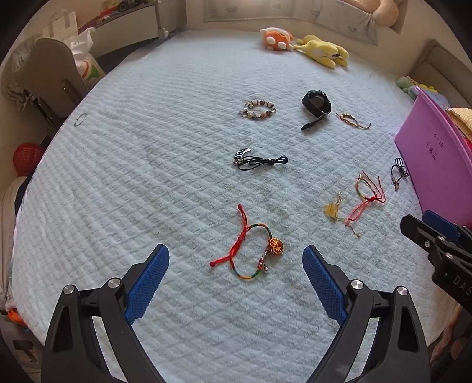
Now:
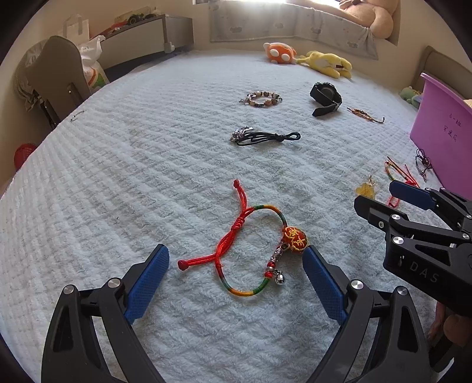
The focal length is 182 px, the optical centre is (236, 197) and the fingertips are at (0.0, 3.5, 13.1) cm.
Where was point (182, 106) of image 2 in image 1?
[187, 118]
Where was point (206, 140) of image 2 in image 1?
[214, 163]
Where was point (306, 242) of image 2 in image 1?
[282, 248]
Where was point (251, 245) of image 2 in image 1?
[250, 249]
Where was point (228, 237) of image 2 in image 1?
[236, 245]
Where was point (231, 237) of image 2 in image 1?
[238, 244]
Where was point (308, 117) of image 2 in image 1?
[297, 133]
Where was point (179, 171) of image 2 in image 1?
[198, 194]
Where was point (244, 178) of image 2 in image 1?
[244, 200]
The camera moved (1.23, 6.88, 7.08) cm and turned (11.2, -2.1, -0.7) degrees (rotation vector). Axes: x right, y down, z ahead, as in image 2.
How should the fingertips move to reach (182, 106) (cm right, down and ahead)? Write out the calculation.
Same point in image 1: (187, 118)
Lens distortion: too large to triangulate
Estimated depth ≈ 27.3 cm
Right of the camera ≈ -9.2 cm
Down from the camera ≈ -15.6 cm
From the fingertips = (right, down, depth) - fingertips = (-9.2, -15.6, 27.3) - (0.0, 3.5, 13.1) = (-9.2, -19.1, 14.2) cm
Would closing now pinch that exact spot? no
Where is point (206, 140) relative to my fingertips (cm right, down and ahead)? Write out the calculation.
Same point in image 1: (214, 163)
Lens distortion: small
Corrected for the turn = (214, 163) rotated by (-11.2, 2.1, 0.7) degrees = (221, 199)
Shift in y = 199 - 140 = 59 px
Pixels from centre = 199 - 197 = 2 px
Depth = (focal length · move down - pixels from centre · move ahead) / shift = (182 · 6.88 - 2 · 7.08) / 59 = (1252.16 - 14.16) / 59 = 1238 / 59 = 21.0 cm
Right of the camera ≈ -3.6 cm
Down from the camera ≈ -6.9 cm
From the fingertips = (right, down, depth) - fingertips = (-3.6, -6.9, 21.0) - (0.0, 3.5, 13.1) = (-3.6, -10.4, 7.9) cm
Would closing now pinch that exact spot? no
